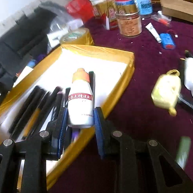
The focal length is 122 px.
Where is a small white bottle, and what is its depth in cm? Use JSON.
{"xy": [80, 102], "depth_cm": 11.5}
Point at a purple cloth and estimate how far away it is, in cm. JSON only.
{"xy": [146, 134], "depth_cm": 15.6}
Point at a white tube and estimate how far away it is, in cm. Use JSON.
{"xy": [153, 30], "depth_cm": 31.8}
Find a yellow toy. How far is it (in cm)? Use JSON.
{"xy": [166, 91], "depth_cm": 16.9}
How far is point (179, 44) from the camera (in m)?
0.251
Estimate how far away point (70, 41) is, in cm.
35.9
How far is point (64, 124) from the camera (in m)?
0.093
